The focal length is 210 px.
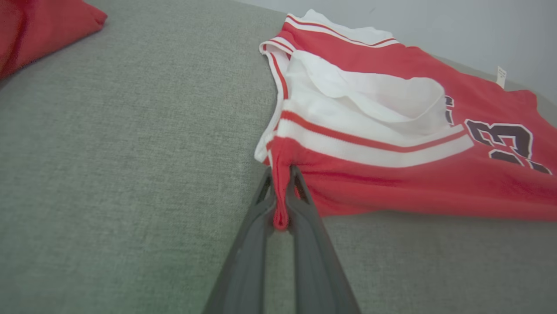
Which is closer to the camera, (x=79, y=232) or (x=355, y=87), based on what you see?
(x=79, y=232)

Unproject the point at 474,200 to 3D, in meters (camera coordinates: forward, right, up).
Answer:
(0.149, 0.143, -0.025)

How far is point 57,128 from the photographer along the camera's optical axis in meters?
0.119

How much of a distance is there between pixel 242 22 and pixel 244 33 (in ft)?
0.091

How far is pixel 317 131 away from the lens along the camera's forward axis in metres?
0.145

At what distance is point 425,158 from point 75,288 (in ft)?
0.726

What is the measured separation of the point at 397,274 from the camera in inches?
4.82

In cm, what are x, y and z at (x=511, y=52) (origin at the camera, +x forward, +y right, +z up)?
(51.6, 61.4, 30.0)

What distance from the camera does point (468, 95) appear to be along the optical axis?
228mm

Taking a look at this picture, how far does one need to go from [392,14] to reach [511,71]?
41.9 cm

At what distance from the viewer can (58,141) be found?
0.380 feet

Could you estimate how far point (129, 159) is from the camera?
0.119 metres

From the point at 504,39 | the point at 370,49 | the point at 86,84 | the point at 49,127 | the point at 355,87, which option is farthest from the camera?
the point at 504,39

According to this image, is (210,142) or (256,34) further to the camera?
(256,34)

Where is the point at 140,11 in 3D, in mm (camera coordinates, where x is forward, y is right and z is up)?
(206, -143, 158)

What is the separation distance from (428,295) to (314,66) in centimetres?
18.8

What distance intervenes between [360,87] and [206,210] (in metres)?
0.176

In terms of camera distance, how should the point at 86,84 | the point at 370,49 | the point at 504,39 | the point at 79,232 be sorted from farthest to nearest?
the point at 504,39 → the point at 370,49 → the point at 86,84 → the point at 79,232

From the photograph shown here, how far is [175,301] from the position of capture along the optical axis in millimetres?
95

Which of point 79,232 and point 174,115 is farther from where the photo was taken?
point 174,115

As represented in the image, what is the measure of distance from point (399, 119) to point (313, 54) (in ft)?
0.363

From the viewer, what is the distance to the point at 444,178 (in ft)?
0.502

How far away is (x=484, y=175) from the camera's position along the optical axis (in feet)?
0.518
